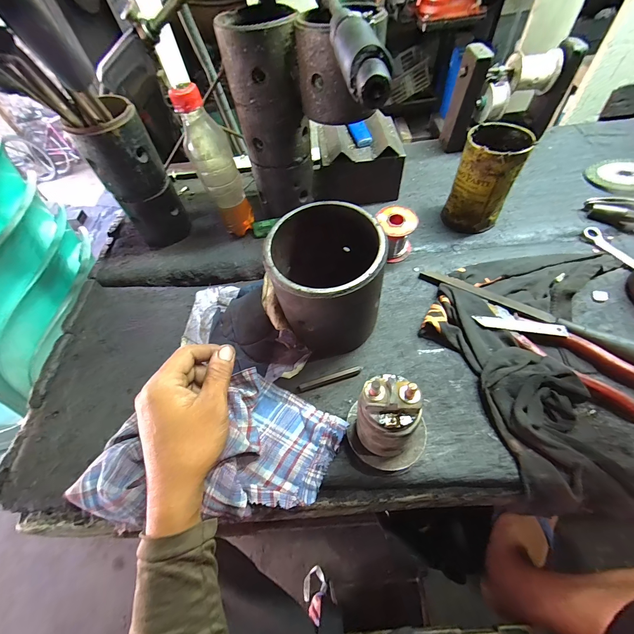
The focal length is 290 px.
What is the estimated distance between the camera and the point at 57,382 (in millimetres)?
349

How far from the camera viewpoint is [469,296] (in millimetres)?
347

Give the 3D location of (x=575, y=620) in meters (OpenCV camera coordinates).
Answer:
(0.311, 0.365, 0.353)

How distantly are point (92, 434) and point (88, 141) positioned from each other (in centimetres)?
32.2

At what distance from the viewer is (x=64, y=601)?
2.804 feet

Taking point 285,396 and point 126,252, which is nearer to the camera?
point 285,396

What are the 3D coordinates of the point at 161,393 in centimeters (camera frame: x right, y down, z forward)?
(-13.2, 6.5, 25.0)

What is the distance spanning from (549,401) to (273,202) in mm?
413

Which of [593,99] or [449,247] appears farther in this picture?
[593,99]

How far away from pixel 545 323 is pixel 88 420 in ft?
1.695

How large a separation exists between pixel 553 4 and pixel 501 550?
1240mm

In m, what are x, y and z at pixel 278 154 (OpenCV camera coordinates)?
(-0.050, -0.210, 0.379)

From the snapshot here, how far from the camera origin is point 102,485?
255 mm

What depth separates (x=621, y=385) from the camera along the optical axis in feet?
0.967

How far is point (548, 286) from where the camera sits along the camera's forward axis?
354 mm

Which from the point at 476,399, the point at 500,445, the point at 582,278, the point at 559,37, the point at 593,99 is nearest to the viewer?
the point at 500,445

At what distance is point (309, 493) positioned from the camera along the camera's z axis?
27.1 centimetres

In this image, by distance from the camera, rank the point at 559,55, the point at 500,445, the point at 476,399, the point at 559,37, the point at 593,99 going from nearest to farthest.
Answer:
the point at 500,445 → the point at 476,399 → the point at 559,55 → the point at 593,99 → the point at 559,37

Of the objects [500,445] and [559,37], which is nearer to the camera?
[500,445]

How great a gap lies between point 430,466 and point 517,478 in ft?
0.241

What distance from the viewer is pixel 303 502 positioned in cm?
26.6

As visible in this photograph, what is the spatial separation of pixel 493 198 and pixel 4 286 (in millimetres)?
708

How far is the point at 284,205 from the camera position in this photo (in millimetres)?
436
